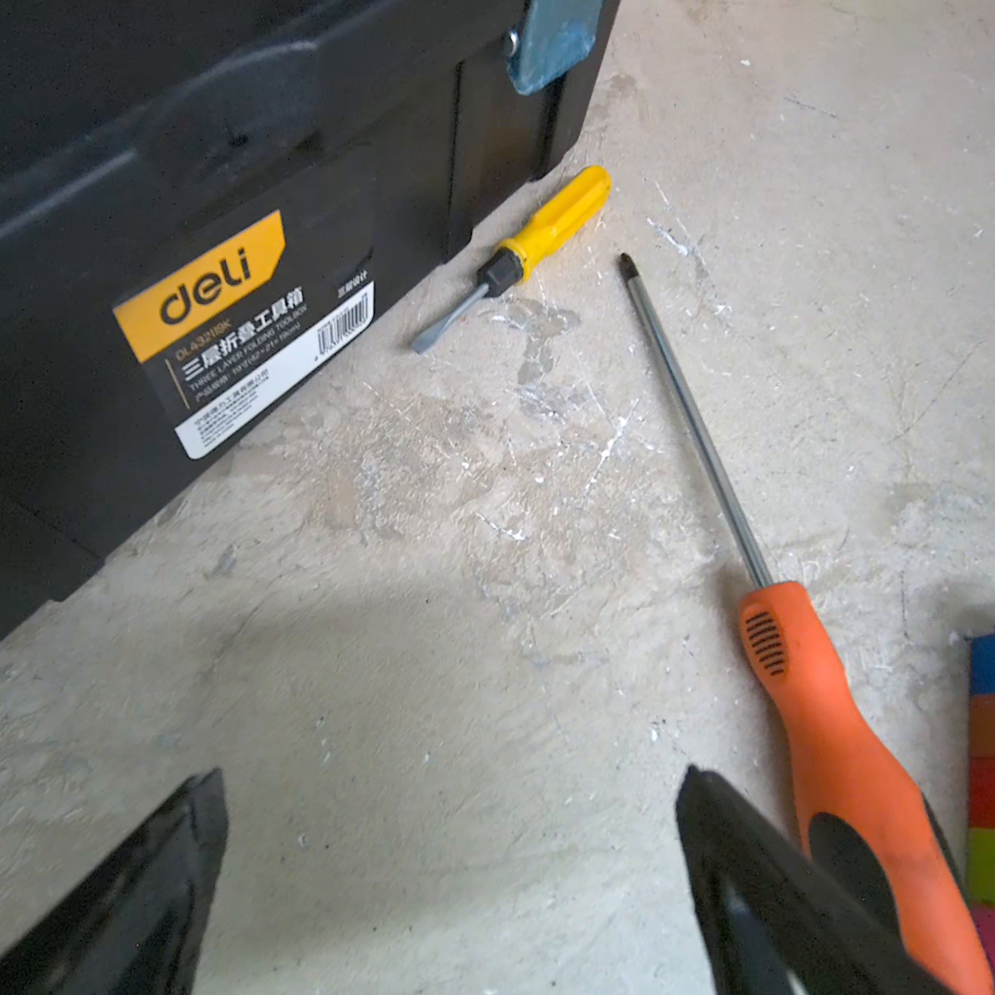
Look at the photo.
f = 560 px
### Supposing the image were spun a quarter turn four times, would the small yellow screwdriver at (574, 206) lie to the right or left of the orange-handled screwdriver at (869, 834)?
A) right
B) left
B) left

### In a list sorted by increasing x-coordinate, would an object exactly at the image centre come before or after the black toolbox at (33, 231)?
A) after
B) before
A) after

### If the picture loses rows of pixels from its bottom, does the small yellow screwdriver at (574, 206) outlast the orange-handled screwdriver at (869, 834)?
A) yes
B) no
A) yes

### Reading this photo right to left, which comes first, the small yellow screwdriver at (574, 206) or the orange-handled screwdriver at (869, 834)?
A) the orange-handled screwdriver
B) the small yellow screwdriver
A) the orange-handled screwdriver

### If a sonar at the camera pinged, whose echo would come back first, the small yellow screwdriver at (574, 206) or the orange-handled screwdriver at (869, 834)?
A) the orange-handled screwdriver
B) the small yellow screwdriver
A) the orange-handled screwdriver

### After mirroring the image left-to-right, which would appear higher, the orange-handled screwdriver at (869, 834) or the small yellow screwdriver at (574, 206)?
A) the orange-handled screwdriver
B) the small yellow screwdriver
B) the small yellow screwdriver

